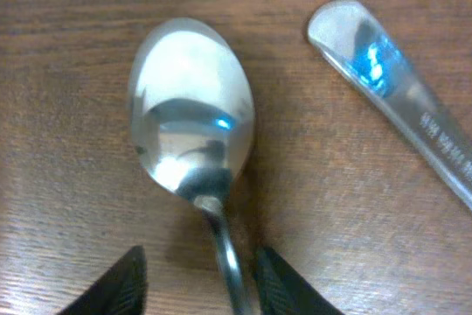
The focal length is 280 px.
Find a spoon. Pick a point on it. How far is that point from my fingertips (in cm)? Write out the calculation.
Where the fingertips would meet: at (198, 260), depth ≈ 9.5 cm
Spoon: at (352, 40), depth ≈ 9.2 cm
Forward = object depth − fingertip depth = 9.2 − 9.5 = -0.3 cm
Right of the fingertips ≈ 5.0 cm
Down from the fingertips ≈ -7.3 cm
Total distance = √(forward² + right² + down²) = √((-0.3)² + 5.0² + (-7.3)²) = 8.9 cm
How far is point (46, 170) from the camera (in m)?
0.112
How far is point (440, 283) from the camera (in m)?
0.090
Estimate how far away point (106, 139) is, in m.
0.108
